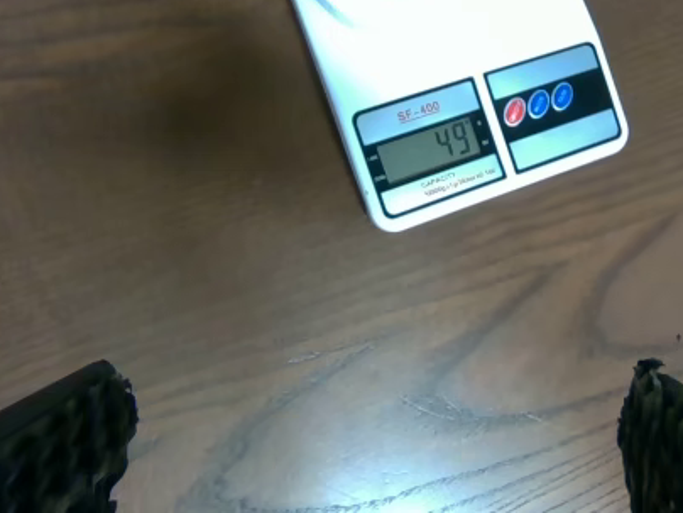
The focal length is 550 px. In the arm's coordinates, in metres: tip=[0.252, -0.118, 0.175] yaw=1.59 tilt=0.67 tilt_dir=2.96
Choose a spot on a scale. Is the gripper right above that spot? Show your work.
Scale: pixel (465, 70)
Going straight down, the gripper lands at: (323, 348)
Error right in the image: about 0.067 m
Error up in the image: about 0.141 m
Image right, in the arm's axes = (cos(yaw), sin(yaw)) = (cos(1.59), sin(1.59)) = (-0.019, 1.000)
Image up, in the arm's axes = (-sin(yaw), cos(yaw)) = (-1.000, -0.019)
Move = error right * image right + error up * image up = 0.067 * (-0.019, 1.000) + 0.141 * (-1.000, -0.019) = (-0.142, 0.064) m
Target = tip + move = (0.252, -0.118) + (-0.142, 0.064) = (0.110, -0.054) m
Distance to move = sqrt((-0.142)^2 + 0.064^2) = 0.156 m
Lined up (within 0.02 m)? 0.156 >= 0.02, so no
